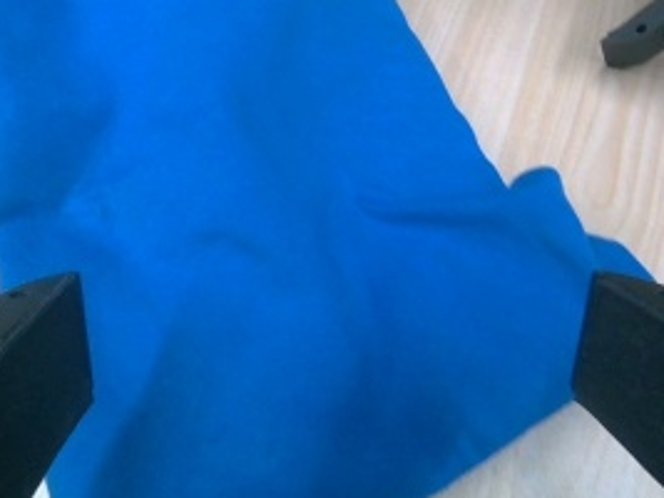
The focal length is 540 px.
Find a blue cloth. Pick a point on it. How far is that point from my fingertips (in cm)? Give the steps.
Where the fingertips would meet: pixel (322, 295), depth ~ 11.4 cm
Blue cloth: pixel (272, 245), depth ~ 13.7 cm
Forward = object depth - fingertip depth = 13.7 - 11.4 = 2.3 cm
Right of the fingertips ~ -1.1 cm
Down from the fingertips ~ -1.1 cm
Distance = sqrt(forward**2 + right**2 + down**2) = sqrt(2.3**2 + (-1.1)**2 + (-1.1)**2) = 2.8 cm
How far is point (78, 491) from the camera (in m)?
0.11
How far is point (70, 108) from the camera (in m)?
0.16
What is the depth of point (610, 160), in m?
0.19
